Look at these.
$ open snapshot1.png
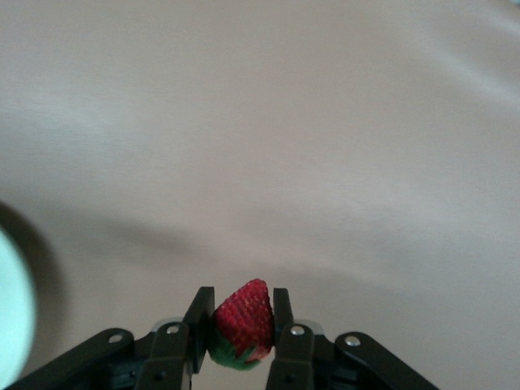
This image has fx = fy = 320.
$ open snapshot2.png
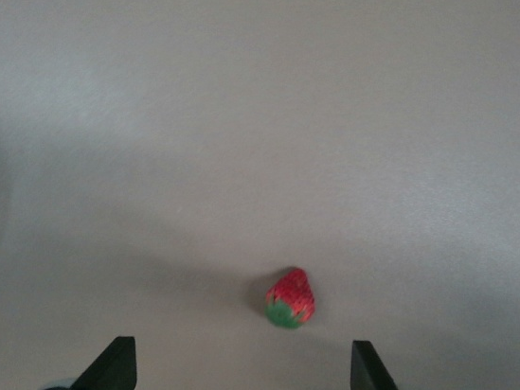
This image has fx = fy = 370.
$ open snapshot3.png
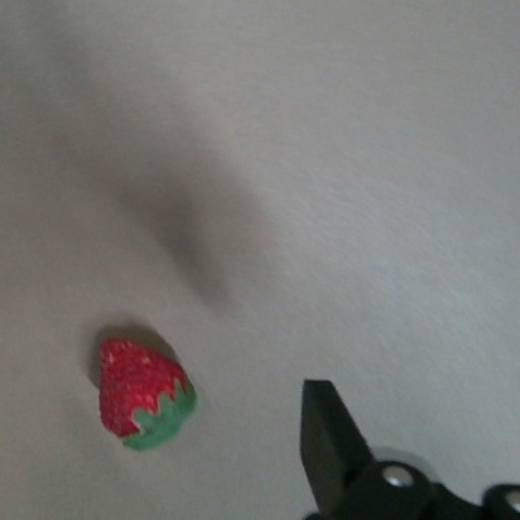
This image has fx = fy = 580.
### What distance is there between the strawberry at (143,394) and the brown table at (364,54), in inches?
5.1 in.

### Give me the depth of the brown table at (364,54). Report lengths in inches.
7.1 in.

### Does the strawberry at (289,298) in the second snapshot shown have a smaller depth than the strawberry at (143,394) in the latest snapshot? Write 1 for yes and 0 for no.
0

